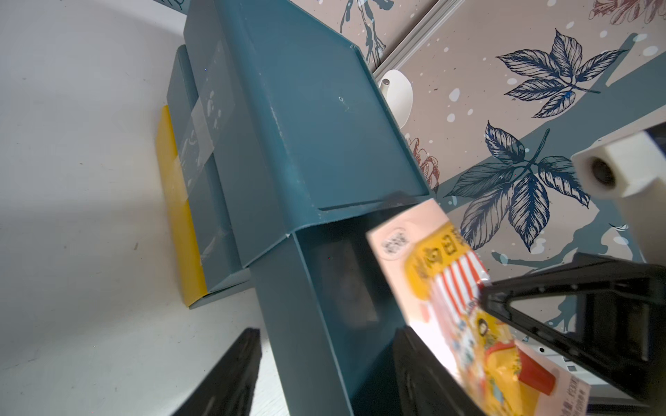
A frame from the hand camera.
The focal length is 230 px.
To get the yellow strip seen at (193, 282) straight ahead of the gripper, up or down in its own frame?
Down.
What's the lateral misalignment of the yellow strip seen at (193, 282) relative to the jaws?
Left by 5.2 inches.
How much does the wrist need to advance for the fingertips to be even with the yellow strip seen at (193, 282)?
4.2 inches.
